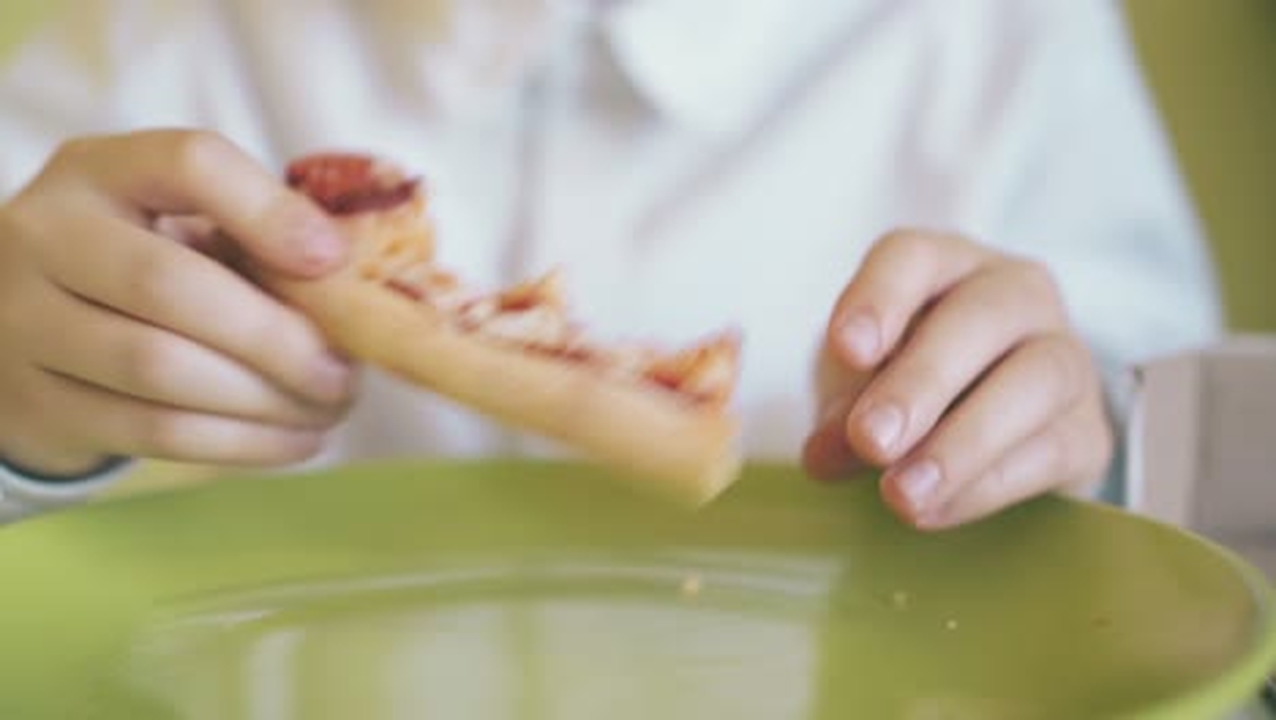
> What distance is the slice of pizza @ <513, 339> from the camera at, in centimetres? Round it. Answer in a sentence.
In this image, the depth of the slice of pizza @ <513, 339> is roughly 61 cm.
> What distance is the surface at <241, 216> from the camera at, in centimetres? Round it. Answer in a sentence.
In this image, the depth of the surface at <241, 216> is roughly 61 cm.
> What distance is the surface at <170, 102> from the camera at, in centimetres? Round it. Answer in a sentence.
In this image, the depth of the surface at <170, 102> is roughly 83 cm.
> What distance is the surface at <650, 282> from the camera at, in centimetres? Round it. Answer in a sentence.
In this image, the depth of the surface at <650, 282> is roughly 81 cm.
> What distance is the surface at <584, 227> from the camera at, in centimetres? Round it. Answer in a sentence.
In this image, the depth of the surface at <584, 227> is roughly 81 cm.
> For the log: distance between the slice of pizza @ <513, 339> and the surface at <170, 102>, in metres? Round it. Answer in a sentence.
In the real scene, the slice of pizza @ <513, 339> and the surface at <170, 102> are separated by 0.25 m, point to point.
